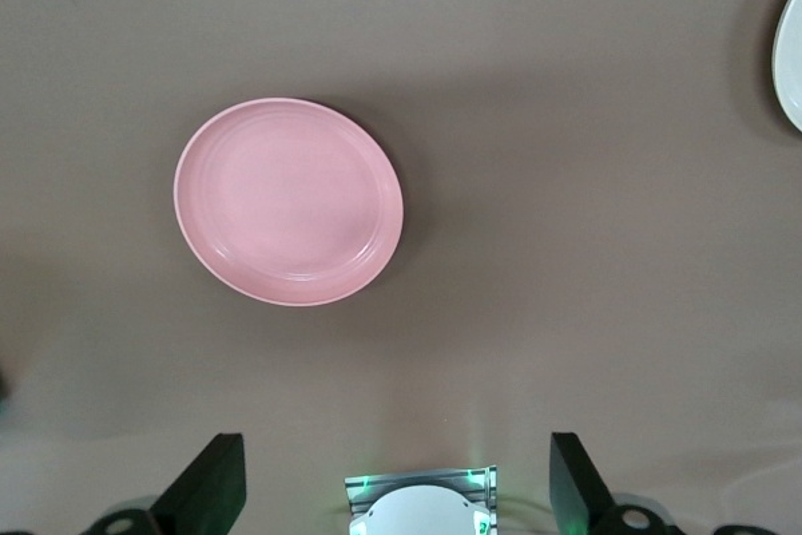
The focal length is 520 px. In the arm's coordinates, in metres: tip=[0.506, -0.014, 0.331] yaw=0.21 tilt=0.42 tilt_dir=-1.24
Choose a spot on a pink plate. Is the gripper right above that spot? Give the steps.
Pink plate: at (289, 207)
Going straight down, the gripper lands at: (396, 136)
Gap right in the picture ≈ -0.103 m
Gap up in the picture ≈ -0.061 m
Picture right, in the arm's axes = (cos(yaw), sin(yaw)) = (cos(0.21), sin(0.21)) = (0.978, 0.208)
Picture up, in the arm's axes = (-sin(yaw), cos(yaw)) = (-0.208, 0.978)
Move = gap right · picture right + gap up · picture up = -0.103 · (0.978, 0.208) + (-0.061) · (-0.208, 0.978) = (-0.088, -0.081) m
Goal = tip + move = (0.506, -0.014) + (-0.088, -0.081) = (0.418, -0.095) m
Length of the move = √((-0.088)² + (-0.081)²) = 0.120 m
Lined up (within 0.02 m)? 0.120 ≥ 0.02, so no
